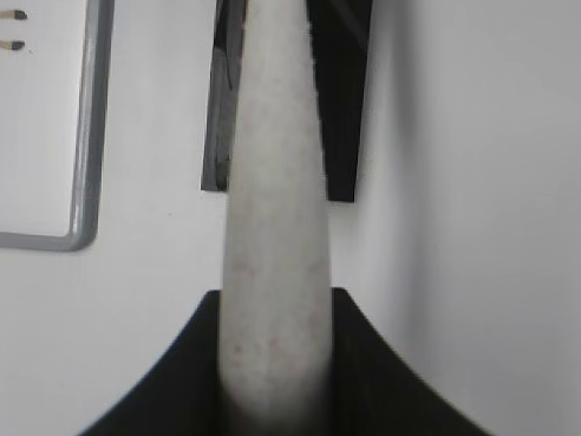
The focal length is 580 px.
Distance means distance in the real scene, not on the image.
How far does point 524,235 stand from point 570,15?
107 mm

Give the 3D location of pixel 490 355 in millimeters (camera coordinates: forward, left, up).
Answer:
(288, -98, -67)

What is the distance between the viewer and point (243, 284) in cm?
8.5

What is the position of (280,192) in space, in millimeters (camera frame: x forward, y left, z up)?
(87, 2, 4)

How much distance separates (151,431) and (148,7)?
26.7 cm

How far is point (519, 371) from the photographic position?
0.943 ft

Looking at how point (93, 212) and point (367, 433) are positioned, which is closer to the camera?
point (367, 433)

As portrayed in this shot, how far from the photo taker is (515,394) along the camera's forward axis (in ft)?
0.94

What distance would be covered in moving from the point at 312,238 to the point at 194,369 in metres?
0.03

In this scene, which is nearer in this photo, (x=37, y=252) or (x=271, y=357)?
(x=271, y=357)

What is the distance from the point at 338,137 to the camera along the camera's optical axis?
11.24 inches

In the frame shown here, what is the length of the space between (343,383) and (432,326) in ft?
0.70

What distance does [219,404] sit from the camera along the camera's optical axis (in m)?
0.09

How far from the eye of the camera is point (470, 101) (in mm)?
285

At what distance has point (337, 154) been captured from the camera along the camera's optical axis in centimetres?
28.6

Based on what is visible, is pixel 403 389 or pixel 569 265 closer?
pixel 403 389

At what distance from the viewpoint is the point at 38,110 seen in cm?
29.3

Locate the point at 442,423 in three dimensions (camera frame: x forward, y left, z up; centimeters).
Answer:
(7.3, -1.9, -2.6)

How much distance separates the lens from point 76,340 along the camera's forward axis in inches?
11.79

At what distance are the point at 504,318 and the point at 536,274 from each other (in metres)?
0.03

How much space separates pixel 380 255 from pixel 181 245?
0.333ft
